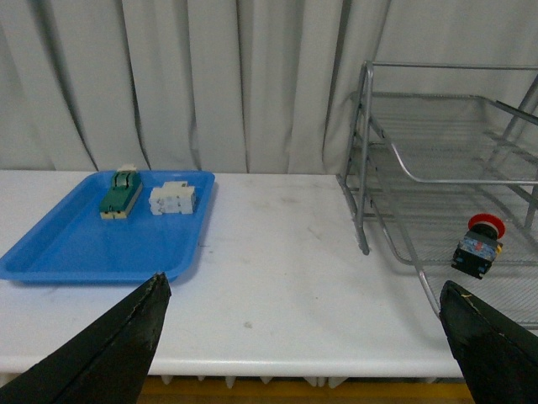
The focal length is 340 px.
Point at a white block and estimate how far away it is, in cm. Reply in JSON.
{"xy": [173, 199], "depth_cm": 60.7}
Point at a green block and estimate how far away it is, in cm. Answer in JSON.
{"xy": [119, 192], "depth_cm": 63.0}
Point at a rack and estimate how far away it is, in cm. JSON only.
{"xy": [362, 177], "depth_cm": 55.7}
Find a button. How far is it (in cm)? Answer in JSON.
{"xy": [478, 247], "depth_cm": 35.5}
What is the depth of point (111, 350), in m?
0.07
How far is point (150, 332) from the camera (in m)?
0.09
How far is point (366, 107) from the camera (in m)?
0.53
